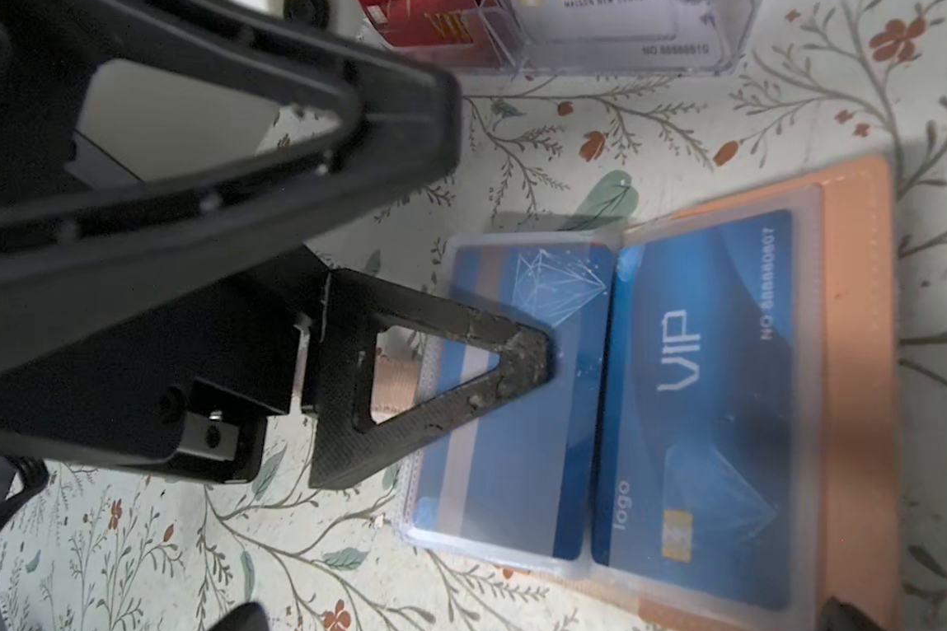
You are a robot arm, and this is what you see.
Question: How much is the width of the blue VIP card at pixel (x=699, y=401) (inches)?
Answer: 2.0

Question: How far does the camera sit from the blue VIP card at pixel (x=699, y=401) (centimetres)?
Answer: 13.9

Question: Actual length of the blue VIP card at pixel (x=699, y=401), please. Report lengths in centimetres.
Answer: 8.5

